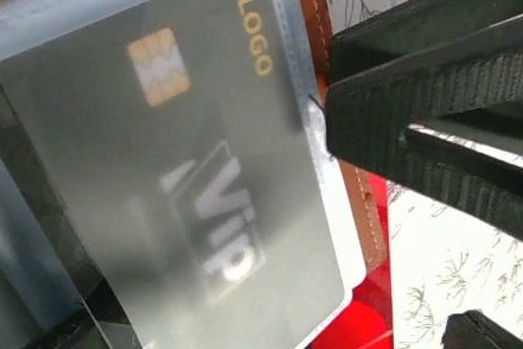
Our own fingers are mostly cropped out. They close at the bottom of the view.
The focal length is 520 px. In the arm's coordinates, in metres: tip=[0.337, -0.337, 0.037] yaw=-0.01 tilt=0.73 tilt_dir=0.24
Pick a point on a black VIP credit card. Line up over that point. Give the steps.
Black VIP credit card: pixel (140, 116)
Spot straight below the gripper: (215, 292)
Gap right in the picture ≈ -0.014 m
Gap up in the picture ≈ 0.041 m
Picture right, in the arm's axes = (cos(yaw), sin(yaw)) = (cos(-0.01), sin(-0.01)) = (1.000, -0.010)
Picture up, in the arm's axes = (-sin(yaw), cos(yaw)) = (0.010, 1.000)
Move = gap right · picture right + gap up · picture up = -0.014 · (1.000, -0.010) + 0.041 · (0.010, 1.000) = (-0.014, 0.041) m
Goal = tip + move = (0.337, -0.337) + (-0.014, 0.041) = (0.323, -0.296) m
Length of the move = √((-0.014)² + 0.041²) = 0.043 m
Lined up to begin with (within 0.02 m)? 0.043 ≥ 0.02, so no
